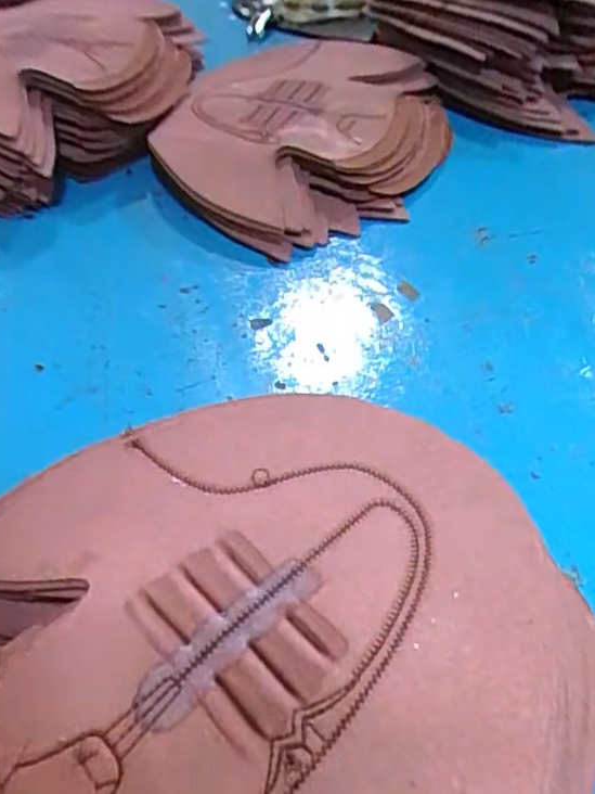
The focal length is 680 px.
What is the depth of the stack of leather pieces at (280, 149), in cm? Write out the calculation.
Edge pixels: (163, 178), (436, 86)
True size ≈ 19.1 cm
Size in the image = √((436 − 163)² + (178 − 86)²) = 288 px
Distance from the camera = focal length × true size ÷ size in the image = 680 × 19.1 ÷ 288 = 45.1 cm
